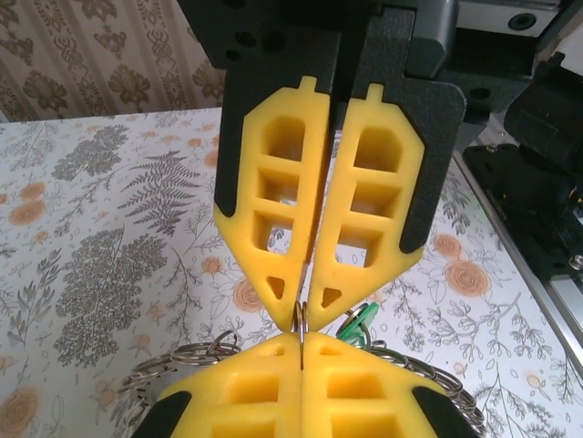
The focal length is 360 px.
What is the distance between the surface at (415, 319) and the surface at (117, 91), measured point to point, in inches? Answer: roughly 23.0 in
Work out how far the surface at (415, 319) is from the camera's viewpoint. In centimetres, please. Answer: Around 31.0 cm.
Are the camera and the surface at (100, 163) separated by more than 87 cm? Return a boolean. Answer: false
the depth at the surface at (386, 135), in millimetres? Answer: Looks like 86 mm.
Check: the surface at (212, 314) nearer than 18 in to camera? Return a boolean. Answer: true
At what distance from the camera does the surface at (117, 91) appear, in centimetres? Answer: Roughly 59.7 cm.
